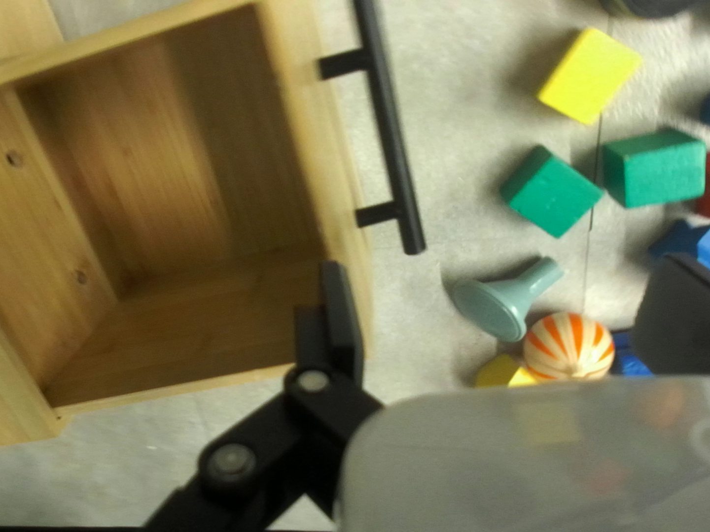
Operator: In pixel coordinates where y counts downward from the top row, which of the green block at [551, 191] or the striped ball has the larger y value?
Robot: the striped ball
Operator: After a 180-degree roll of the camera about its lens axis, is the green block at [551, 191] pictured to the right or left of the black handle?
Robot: left
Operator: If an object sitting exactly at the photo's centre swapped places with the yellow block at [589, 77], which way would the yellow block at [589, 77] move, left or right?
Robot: left
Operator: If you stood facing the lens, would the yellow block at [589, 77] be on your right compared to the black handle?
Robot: no
